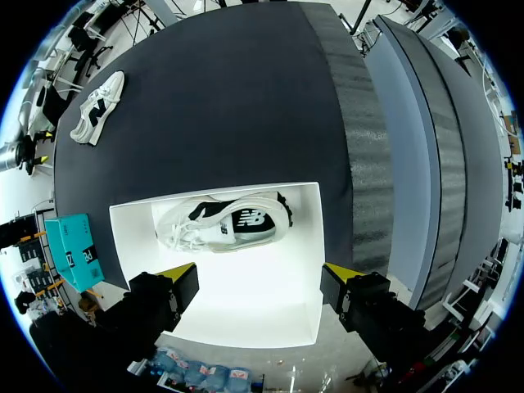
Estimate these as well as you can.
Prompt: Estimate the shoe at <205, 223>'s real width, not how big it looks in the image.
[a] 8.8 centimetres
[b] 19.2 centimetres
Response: a

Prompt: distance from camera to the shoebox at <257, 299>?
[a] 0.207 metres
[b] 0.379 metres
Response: b

